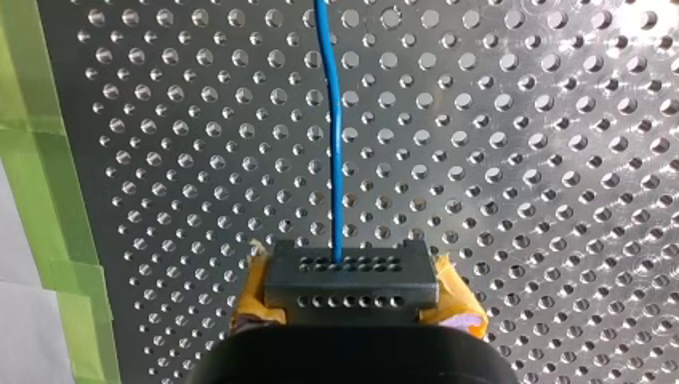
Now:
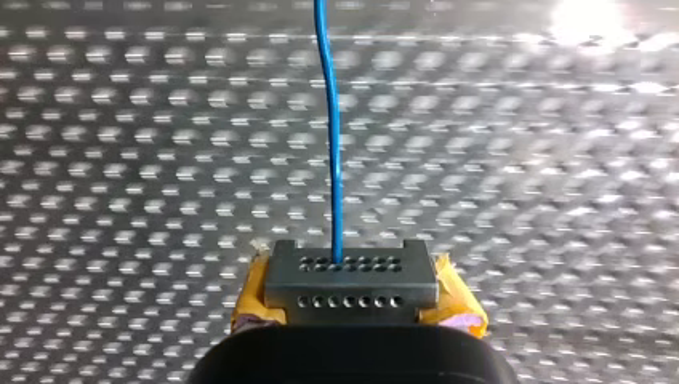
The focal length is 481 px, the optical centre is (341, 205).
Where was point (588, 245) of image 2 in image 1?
out of view
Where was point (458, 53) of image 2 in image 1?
out of view
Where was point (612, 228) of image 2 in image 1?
out of view
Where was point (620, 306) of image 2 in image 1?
out of view
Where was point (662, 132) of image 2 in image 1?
out of view
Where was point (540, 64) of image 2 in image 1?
out of view
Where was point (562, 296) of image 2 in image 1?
out of view
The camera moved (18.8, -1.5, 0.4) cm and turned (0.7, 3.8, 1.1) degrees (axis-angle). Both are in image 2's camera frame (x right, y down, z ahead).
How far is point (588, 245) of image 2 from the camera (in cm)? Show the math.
In image 1: out of view, so can't triangulate
Depth ≈ 25.6 cm
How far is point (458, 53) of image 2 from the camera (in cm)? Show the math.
In image 1: out of view, so can't triangulate
Depth ≈ 22.2 cm
